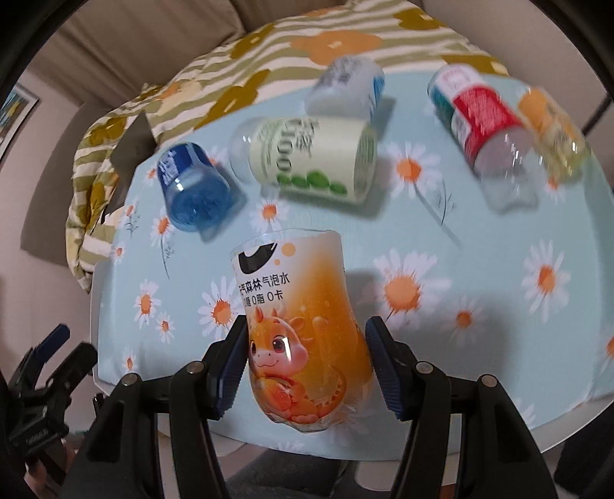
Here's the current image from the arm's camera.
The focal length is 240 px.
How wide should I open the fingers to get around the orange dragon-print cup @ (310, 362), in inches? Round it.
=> 2 inches
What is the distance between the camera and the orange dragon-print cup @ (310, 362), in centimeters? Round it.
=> 8 centimeters
